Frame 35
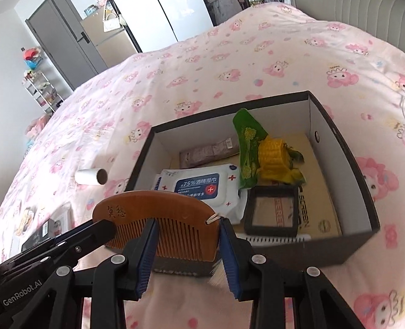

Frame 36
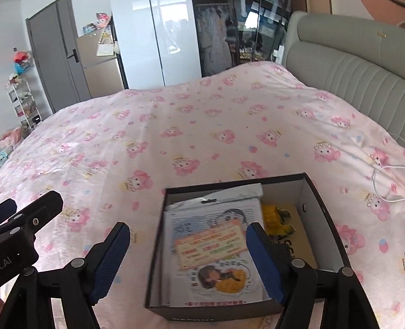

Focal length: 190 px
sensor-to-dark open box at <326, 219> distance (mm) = 270
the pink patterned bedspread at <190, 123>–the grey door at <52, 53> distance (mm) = 2678
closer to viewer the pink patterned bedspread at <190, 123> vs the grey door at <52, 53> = pink patterned bedspread
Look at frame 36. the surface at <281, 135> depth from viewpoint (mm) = 575
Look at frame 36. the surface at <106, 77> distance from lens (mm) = 1754
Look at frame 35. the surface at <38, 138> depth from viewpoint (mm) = 938
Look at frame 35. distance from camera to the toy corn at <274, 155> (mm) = 253
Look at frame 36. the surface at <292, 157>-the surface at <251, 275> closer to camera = surface at <251, 275>
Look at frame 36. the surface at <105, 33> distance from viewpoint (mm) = 1429
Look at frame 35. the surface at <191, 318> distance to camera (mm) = 194
